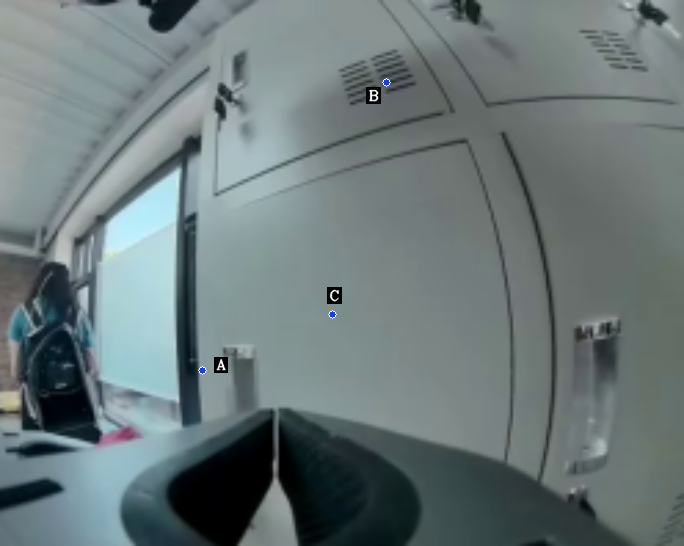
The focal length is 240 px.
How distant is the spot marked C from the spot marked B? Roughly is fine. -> ~9 in
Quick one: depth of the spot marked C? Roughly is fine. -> ~8 in
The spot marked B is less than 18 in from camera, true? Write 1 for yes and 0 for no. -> 1
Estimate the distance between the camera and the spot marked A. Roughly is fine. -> ~9 in
